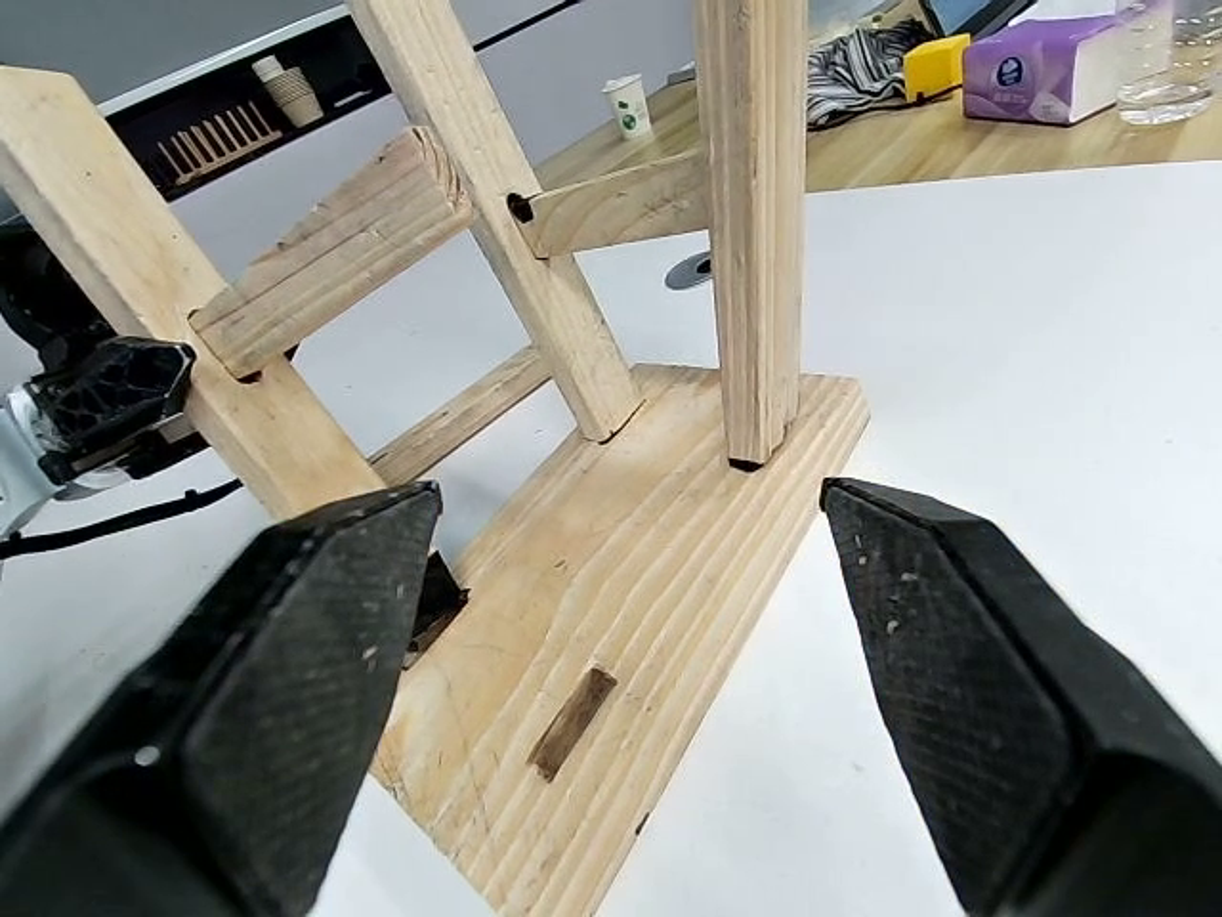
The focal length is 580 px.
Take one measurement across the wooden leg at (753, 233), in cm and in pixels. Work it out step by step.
Physical size ≈ 3.2 cm
Edges: (711, 233), (802, 233)
Apparent size = 802 − 711 = 91 px
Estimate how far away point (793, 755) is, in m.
0.181
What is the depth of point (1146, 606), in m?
0.175
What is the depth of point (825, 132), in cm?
64.6
